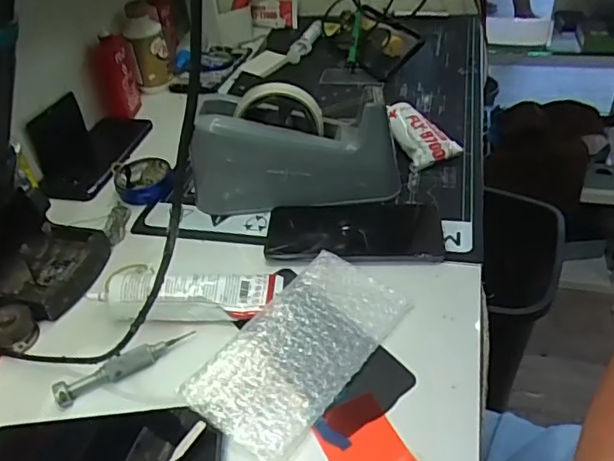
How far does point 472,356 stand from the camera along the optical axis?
0.424 meters

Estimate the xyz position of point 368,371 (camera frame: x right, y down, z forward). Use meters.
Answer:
(0.045, 0.102, 0.415)

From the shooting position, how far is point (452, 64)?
2.623ft

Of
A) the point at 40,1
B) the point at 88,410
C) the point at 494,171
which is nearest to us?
the point at 88,410

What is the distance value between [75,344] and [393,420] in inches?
10.50

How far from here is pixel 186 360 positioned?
0.444 meters

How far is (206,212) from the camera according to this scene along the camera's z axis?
0.580m

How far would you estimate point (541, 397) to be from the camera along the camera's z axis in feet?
4.127

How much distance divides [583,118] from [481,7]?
2.180 ft

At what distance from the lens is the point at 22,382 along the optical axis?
16.86 inches

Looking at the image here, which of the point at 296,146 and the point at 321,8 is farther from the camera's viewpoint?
the point at 321,8

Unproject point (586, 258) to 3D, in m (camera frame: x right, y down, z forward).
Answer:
(0.742, 0.075, 1.519)

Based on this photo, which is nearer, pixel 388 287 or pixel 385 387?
pixel 385 387

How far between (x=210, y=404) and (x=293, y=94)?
0.287 m

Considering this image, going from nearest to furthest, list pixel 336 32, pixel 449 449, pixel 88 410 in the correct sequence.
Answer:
pixel 449 449, pixel 88 410, pixel 336 32

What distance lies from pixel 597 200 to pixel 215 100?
107.1 cm

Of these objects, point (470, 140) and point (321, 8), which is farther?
point (321, 8)

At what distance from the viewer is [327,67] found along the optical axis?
0.821m

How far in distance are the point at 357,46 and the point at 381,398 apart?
0.579m

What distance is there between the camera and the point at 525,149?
130.0 centimetres

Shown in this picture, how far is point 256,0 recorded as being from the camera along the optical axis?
38.69 inches

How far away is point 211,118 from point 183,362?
227 mm

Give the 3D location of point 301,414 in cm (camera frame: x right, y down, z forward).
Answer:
(-0.4, 12.5, 38.8)
